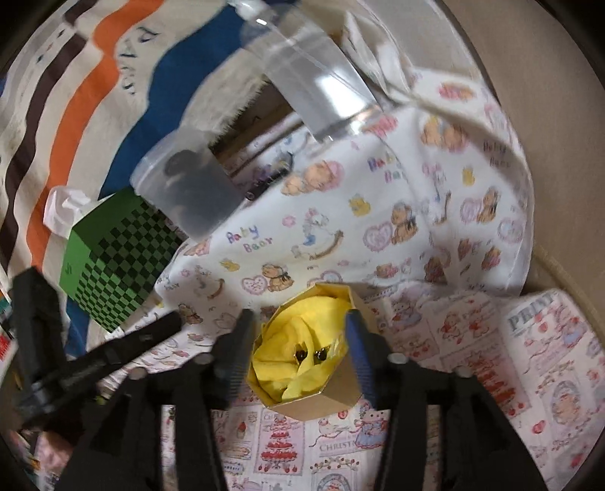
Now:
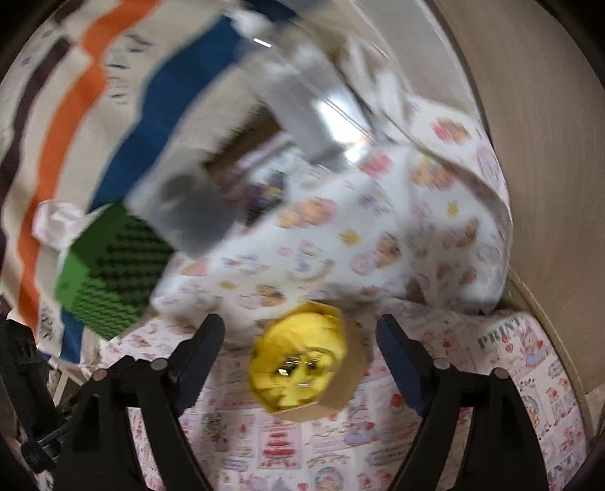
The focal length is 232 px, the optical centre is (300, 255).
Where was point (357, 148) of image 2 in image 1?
[363, 118]
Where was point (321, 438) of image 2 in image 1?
[328, 439]
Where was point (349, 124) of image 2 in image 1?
[354, 94]
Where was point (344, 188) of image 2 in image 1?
[350, 150]
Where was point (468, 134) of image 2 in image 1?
[474, 94]
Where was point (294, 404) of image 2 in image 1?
[295, 397]
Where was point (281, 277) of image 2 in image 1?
[287, 253]
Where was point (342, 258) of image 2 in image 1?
[353, 229]
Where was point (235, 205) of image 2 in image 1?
[242, 188]
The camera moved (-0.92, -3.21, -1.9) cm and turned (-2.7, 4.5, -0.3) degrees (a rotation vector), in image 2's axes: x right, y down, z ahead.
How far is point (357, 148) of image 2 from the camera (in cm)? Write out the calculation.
Same point in image 1: (363, 118)
Lens distortion: too large to triangulate
Depth ≈ 19.1 cm
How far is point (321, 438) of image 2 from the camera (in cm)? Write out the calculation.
Same point in image 1: (328, 439)
Lens distortion: too large to triangulate
Depth ≈ 16.2 cm
